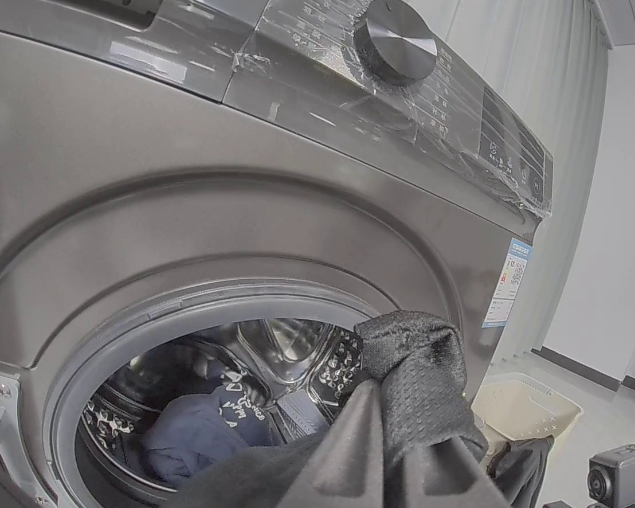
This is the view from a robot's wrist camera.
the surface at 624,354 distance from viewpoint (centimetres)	135.9
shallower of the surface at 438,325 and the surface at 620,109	surface at 438,325
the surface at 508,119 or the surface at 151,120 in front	surface at 151,120
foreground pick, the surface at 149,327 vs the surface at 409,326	surface at 409,326
